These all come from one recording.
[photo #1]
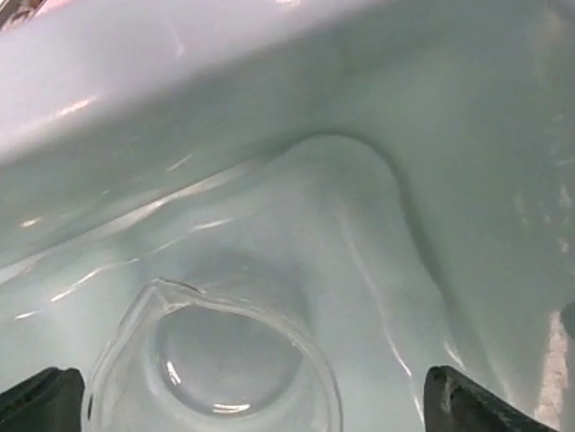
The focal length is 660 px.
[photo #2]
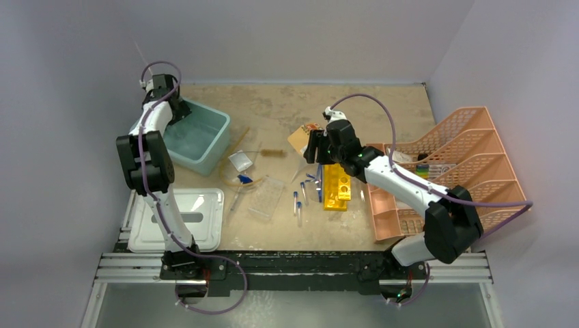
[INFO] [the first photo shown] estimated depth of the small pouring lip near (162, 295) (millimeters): 208
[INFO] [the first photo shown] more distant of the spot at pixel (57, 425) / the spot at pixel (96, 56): spot at pixel (57, 425)
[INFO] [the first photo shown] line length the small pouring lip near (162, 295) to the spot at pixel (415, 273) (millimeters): 81
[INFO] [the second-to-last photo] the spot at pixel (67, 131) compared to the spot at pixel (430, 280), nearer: spot at pixel (67, 131)
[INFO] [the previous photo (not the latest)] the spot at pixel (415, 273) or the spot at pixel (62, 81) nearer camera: spot at pixel (62, 81)
